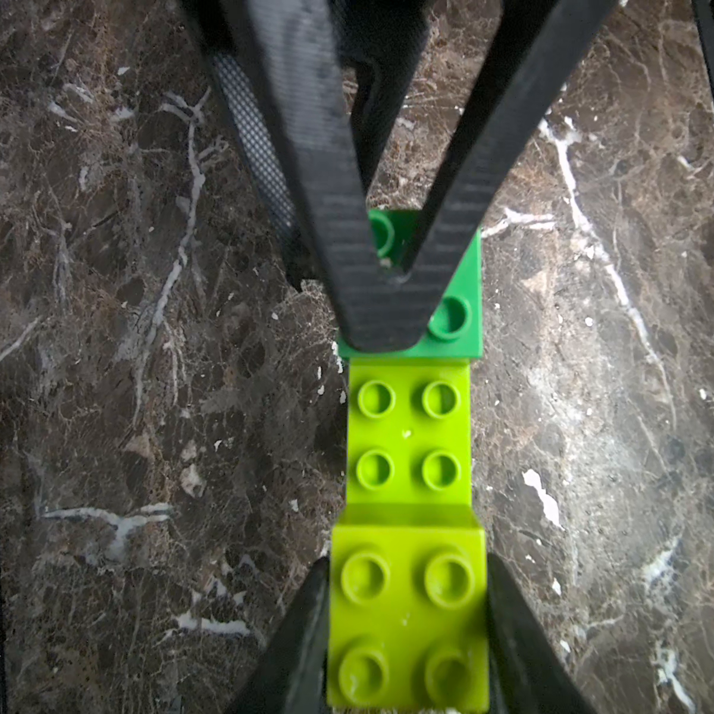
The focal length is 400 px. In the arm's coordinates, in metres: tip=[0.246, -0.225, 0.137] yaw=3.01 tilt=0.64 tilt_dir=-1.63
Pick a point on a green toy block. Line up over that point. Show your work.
Green toy block: at (410, 415)
Spot straight below the gripper: (399, 572)
Gap right in the picture ≈ 0.002 m
Gap up in the picture ≈ 0.035 m
Picture right, in the arm's axes = (cos(yaw), sin(yaw)) = (cos(3.01), sin(3.01)) = (-0.991, 0.131)
Picture up, in the arm's axes = (-sin(yaw), cos(yaw)) = (-0.131, -0.991)
Move = gap right × picture right + gap up × picture up = 0.002 × (-0.991, 0.131) + 0.035 × (-0.131, -0.991) = (-0.007, -0.034) m
Goal = tip + move = (0.246, -0.225) + (-0.007, -0.034) = (0.239, -0.259) m
Length of the move = √((-0.007)² + (-0.034)²) = 0.035 m
Lined up before the move (within 0.02 m)? 0.035 ≥ 0.02, so no
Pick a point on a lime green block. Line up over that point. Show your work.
Lime green block: at (406, 660)
Spot straight below the gripper: (399, 572)
Gap right in the picture ≈ 0.002 m
Gap up in the picture ≈ -0.008 m
Picture right, in the arm's axes = (cos(yaw), sin(yaw)) = (cos(3.01), sin(3.01)) = (-0.991, 0.131)
Picture up, in the arm's axes = (-sin(yaw), cos(yaw)) = (-0.131, -0.991)
Move = gap right × picture right + gap up × picture up = 0.002 × (-0.991, 0.131) + (-0.008) × (-0.131, -0.991) = (-0.001, 0.008) m
Goal = tip + move = (0.246, -0.225) + (-0.001, 0.008) = (0.245, -0.217) m
Length of the move = √((-0.001)² + 0.008²) = 0.008 m
Lined up before the move (within 0.02 m)? 0.008 < 0.02, so yes
